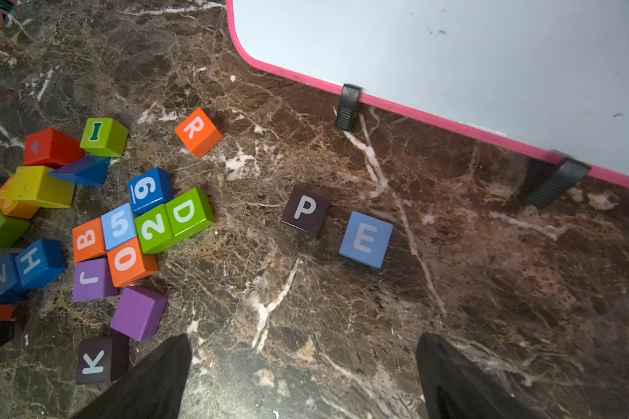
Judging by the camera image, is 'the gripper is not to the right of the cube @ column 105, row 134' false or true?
False
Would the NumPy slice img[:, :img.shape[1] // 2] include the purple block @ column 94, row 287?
Yes
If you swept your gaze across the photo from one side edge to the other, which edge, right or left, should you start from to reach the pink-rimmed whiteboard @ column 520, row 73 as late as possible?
Left
